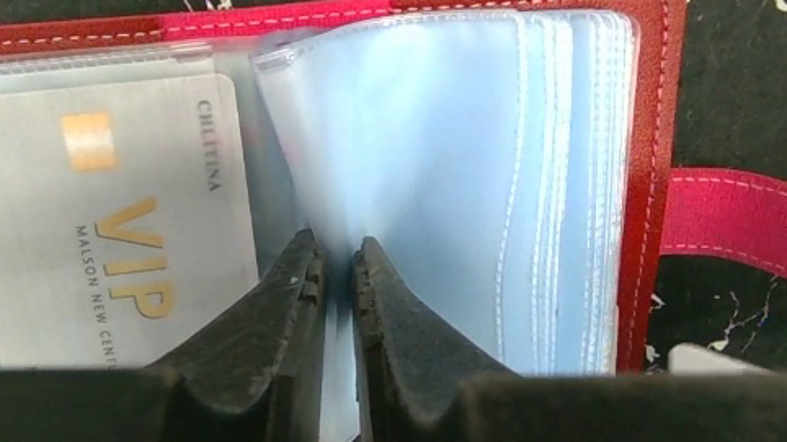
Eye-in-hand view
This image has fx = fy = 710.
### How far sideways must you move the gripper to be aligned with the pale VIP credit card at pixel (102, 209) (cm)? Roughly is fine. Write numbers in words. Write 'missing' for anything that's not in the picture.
Left by five centimetres

